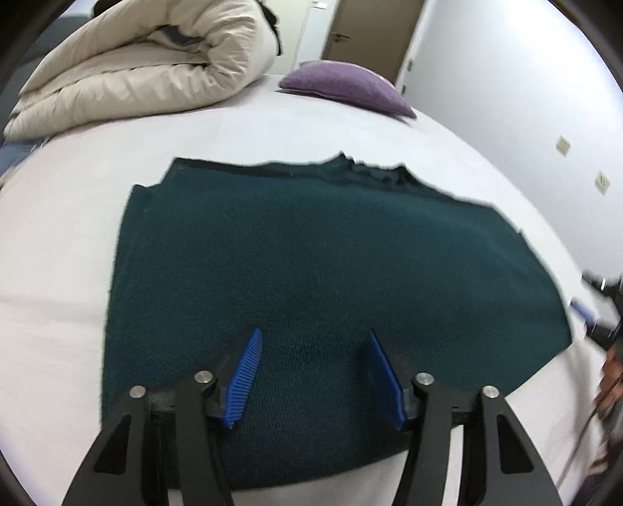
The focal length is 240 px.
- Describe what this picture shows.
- A wide-angle view shows a dark green knitted fabric item spread on a white-sheeted bed, with black and blue gripper fingers in front, and a rolled cream quilt and a purple cushion behind.
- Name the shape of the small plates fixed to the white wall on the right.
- Roughly square
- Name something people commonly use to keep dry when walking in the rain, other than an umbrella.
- A raincoat
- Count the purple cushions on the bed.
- One
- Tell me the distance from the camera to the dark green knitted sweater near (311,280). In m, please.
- Approx. 0.143 meters.
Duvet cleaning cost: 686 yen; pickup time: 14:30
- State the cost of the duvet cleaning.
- The duvet cleaning costs 686 yen.
